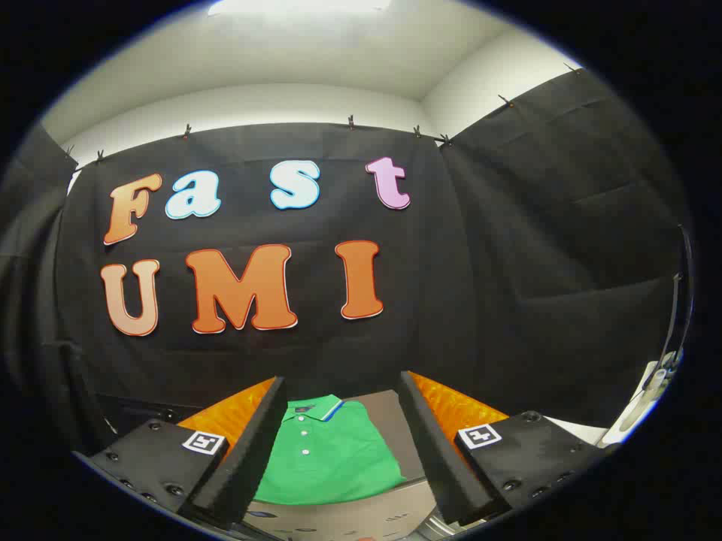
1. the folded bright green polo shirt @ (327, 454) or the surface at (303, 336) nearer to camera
folded bright green polo shirt @ (327, 454)
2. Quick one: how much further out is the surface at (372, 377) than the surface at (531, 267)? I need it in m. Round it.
0.14
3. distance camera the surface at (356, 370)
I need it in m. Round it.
1.00
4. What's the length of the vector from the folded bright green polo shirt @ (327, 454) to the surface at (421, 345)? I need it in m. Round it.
0.90
